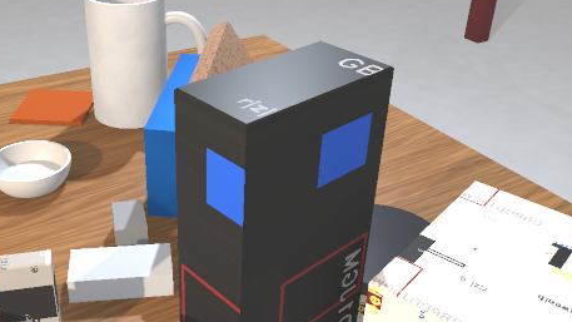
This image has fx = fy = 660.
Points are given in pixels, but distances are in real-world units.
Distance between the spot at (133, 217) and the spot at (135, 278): 2.1 inches
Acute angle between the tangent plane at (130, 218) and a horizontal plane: 0°
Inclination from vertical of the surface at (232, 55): 34°
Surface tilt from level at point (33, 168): 0°
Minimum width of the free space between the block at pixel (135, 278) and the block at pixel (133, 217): 0.4 inches
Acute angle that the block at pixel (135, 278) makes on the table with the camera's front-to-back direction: 76°
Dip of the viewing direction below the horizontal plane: 30°
